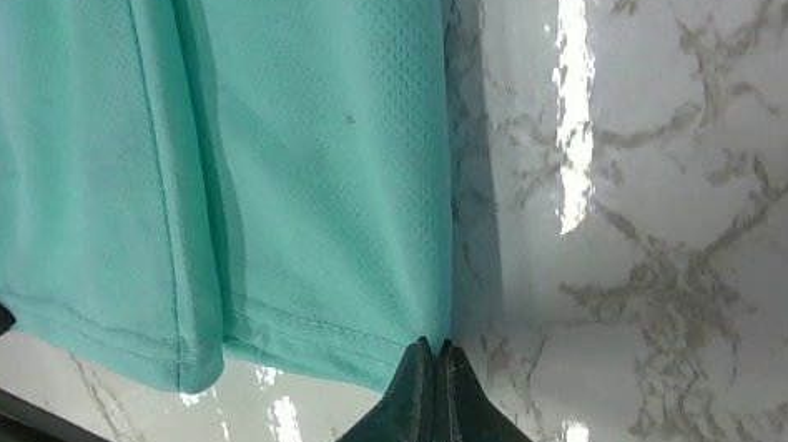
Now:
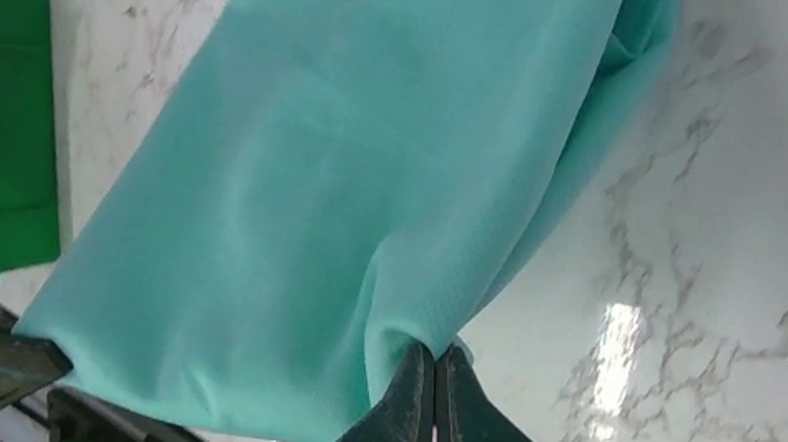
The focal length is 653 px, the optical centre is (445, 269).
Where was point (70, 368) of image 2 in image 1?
moved
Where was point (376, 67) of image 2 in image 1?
out of view
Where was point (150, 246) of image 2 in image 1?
out of view
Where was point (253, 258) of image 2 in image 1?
out of view
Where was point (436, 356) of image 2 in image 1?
on the gripper
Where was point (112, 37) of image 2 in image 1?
out of view
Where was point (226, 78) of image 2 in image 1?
out of view
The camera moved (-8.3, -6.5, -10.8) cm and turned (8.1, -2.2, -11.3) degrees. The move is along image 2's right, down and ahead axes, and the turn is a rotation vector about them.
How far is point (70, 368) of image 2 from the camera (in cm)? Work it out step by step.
In image 1: it moved, so can't triangulate
Depth ≈ 21.6 cm
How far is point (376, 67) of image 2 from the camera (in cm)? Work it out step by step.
In image 1: out of view, so can't triangulate
Depth ≈ 24.8 cm
